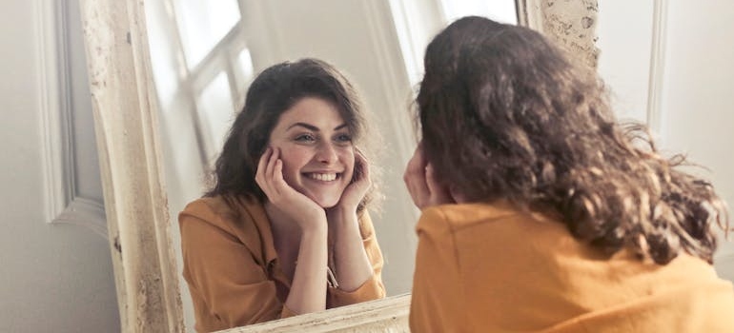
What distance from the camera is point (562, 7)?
1.58 meters

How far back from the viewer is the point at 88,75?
4.21 ft

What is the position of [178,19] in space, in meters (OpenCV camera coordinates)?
(-0.30, -0.24, 1.30)

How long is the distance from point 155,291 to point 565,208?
0.66m

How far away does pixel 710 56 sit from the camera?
1.98 m

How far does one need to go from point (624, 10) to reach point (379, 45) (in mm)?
792

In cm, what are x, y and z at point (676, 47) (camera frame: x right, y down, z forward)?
(75, -29, 196)

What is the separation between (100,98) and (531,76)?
0.66 meters

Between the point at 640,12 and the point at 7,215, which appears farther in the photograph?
the point at 640,12

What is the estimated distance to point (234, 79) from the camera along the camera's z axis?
130 centimetres

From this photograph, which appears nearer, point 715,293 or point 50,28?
point 715,293

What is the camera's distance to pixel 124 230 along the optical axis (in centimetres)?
122

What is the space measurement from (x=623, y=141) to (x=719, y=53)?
45.8 inches

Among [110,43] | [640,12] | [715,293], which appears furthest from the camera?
[640,12]

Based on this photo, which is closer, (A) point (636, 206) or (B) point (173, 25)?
(A) point (636, 206)

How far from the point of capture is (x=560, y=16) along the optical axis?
5.16 feet

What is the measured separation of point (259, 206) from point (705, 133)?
1.24 m

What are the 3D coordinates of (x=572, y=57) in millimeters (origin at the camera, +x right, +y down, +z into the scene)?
(271, -144, 1062)

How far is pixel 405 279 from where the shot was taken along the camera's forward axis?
137 cm

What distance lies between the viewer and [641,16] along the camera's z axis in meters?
1.92

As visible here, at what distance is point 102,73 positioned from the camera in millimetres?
1249

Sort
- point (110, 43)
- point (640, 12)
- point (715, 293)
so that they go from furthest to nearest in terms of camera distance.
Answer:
point (640, 12) → point (110, 43) → point (715, 293)

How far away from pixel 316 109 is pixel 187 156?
0.72 feet
